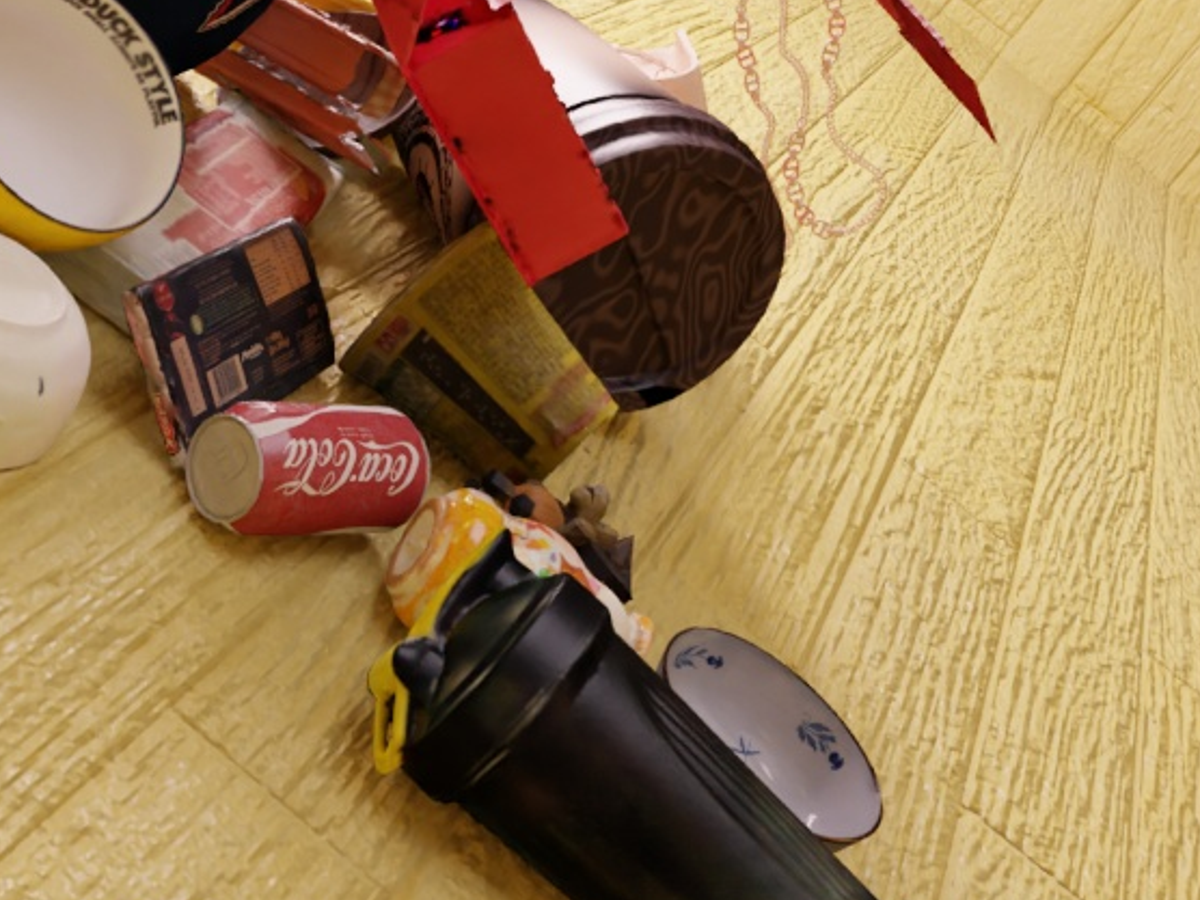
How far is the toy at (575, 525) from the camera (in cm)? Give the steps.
Endpoints: (478, 478), (633, 598)
Real span ≈ 8.6 cm
Apparent span = √((633 − 478)² + (598 − 478)²) = 196 px
Focal length ≈ 1980 px
Depth = focal length × real span ÷ apparent span = 1980 × 8.6 ÷ 196 = 86.9 cm
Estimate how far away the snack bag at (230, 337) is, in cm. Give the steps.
Endpoints: (145, 379), (326, 301)
Real span ≈ 8.6 cm
Apparent span = √((326 − 145)² + (379 − 301)²) = 197 px
Depth = focal length × real span ÷ apparent span = 1980 × 8.6 ÷ 197 = 86.4 cm
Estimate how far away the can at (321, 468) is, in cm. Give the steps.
Endpoints: (182, 465), (430, 465)
Real span ≈ 10.1 cm
Apparent span = 430 − 182 = 248 px
Depth = focal length × real span ÷ apparent span = 1980 × 10.1 ÷ 248 = 80.6 cm
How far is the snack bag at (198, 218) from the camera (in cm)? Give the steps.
Endpoints: (95, 314), (289, 133)
Real span ≈ 12.7 cm
Apparent span = √((289 − 95)² + (314 − 133)²) = 265 px
Depth = focal length × real span ÷ apparent span = 1980 × 12.7 ÷ 265 = 94.9 cm
